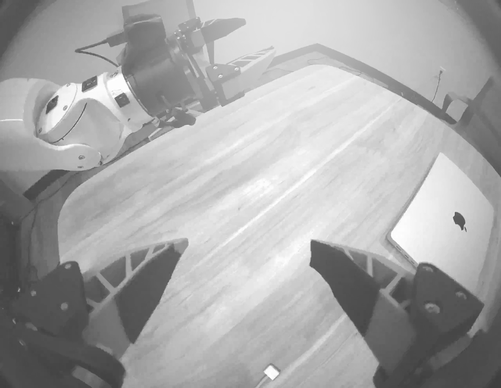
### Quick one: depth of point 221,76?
The depth is 187 millimeters.

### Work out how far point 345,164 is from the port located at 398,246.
Around 187 millimeters.

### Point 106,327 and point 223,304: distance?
239 millimeters

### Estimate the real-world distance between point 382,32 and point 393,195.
Somewhere around 2310 millimeters.

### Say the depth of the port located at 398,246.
That's 276 millimeters.

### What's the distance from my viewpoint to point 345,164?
Maybe 383 millimeters.

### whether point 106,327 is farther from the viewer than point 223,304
No.

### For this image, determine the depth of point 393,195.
Roughly 340 millimeters.

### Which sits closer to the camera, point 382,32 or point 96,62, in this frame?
Point 96,62 is closest.

